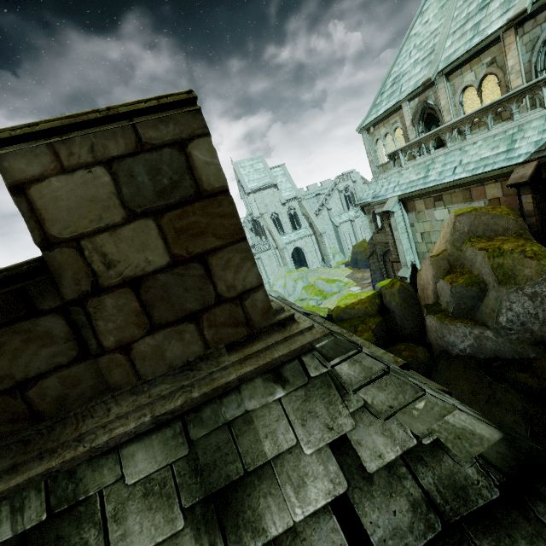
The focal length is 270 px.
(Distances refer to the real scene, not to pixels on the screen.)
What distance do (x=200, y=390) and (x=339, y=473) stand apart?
1085mm

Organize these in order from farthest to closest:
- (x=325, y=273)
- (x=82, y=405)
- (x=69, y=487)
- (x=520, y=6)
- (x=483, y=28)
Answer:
1. (x=325, y=273)
2. (x=483, y=28)
3. (x=520, y=6)
4. (x=82, y=405)
5. (x=69, y=487)

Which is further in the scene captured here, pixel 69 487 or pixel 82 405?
pixel 82 405

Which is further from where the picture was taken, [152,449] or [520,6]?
[520,6]

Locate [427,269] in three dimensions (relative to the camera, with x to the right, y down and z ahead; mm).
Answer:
(6997, -173, 12336)

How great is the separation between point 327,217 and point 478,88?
116ft

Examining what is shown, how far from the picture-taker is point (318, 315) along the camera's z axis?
23.3 ft

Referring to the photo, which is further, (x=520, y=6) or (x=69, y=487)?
(x=520, y=6)

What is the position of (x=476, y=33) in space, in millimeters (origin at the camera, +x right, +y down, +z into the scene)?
(9707, -11416, 13023)

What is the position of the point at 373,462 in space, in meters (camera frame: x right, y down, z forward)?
(0.67, 1.26, 1.82)

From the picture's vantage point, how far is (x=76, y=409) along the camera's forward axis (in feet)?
6.33

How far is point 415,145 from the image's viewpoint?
1527cm

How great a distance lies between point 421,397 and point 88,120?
3032 mm

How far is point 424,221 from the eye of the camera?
15477 millimetres

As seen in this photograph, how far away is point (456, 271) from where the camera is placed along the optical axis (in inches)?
429

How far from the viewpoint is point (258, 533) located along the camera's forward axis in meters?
1.63

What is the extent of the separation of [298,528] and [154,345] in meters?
1.50

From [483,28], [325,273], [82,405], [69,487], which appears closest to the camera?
[69,487]

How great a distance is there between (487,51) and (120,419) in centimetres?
1914

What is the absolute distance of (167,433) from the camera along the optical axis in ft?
6.11

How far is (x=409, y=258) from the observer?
55.3 feet

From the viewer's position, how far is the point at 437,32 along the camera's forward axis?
16.0m

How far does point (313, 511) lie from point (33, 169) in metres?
2.79
